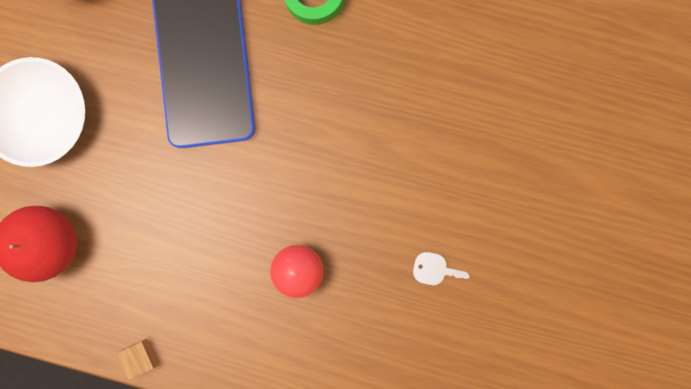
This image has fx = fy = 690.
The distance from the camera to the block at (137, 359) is 563 mm.
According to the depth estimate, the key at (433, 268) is 568 mm from the camera.
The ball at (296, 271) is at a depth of 532 mm.
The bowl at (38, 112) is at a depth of 578 mm.
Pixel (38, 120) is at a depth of 578 mm.
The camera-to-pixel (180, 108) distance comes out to 571 mm.
